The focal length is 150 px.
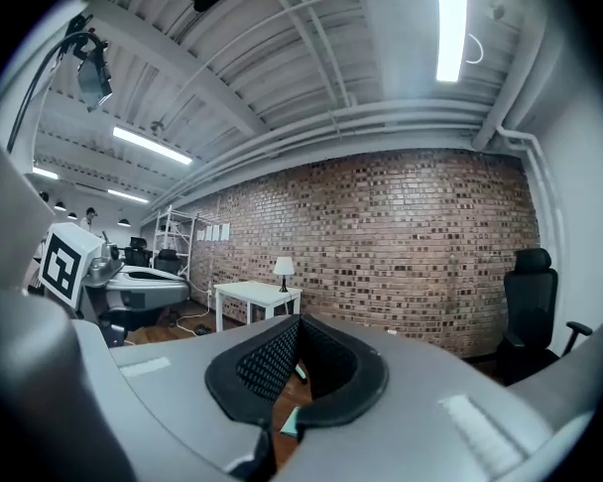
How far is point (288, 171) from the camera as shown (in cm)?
203.9

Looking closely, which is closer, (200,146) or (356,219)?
(356,219)

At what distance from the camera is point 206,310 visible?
2361 mm

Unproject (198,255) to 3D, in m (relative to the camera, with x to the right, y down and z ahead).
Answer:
(-2.150, 0.301, 2.765)

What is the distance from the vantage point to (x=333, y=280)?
156.2 cm

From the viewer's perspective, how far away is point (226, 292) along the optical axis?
1402 mm

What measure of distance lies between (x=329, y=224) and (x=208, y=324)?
2289 mm

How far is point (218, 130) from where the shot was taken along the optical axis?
1.87m

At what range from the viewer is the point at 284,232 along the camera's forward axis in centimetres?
191.4

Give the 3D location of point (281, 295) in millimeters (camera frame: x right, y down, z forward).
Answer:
(-197, 524, 1392)

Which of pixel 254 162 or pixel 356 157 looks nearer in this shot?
pixel 356 157

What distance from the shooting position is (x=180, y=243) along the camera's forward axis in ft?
10.27

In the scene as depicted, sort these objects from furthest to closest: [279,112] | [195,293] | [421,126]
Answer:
[195,293] > [279,112] > [421,126]

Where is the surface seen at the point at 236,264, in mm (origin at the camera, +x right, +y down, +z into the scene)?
(-1018, 366, 2218)

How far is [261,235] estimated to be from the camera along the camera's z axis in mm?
2074

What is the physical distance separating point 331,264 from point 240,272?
139.5cm

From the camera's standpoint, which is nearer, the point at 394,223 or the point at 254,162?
the point at 394,223

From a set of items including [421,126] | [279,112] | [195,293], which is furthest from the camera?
[195,293]

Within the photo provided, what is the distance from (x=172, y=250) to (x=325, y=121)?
120.69 inches

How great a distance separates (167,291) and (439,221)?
1864 millimetres

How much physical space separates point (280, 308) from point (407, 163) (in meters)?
2.30

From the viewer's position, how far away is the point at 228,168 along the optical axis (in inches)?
89.80

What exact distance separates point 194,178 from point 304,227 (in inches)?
106.13
